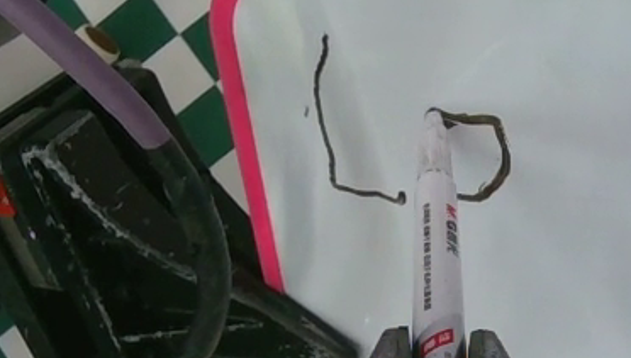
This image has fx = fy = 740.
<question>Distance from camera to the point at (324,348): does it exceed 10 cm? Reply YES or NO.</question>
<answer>YES.</answer>
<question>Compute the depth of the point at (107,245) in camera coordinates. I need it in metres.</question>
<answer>About 0.244 m.</answer>
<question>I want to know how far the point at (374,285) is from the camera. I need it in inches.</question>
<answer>About 9.4 in.</answer>
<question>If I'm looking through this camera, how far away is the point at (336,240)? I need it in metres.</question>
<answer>About 0.232 m.</answer>
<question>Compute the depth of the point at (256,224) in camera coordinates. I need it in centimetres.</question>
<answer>About 23.8 cm.</answer>
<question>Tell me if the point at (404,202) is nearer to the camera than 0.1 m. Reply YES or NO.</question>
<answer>NO.</answer>
